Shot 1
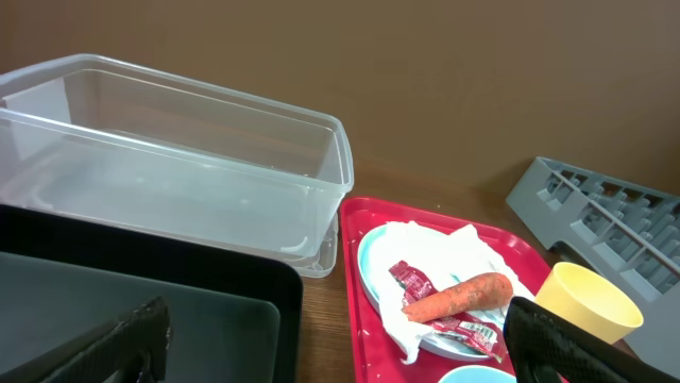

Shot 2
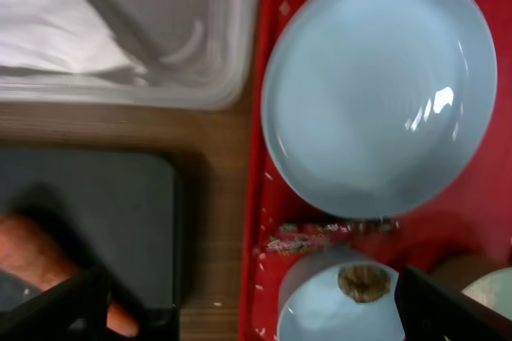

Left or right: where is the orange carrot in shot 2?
left
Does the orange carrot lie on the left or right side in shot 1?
right
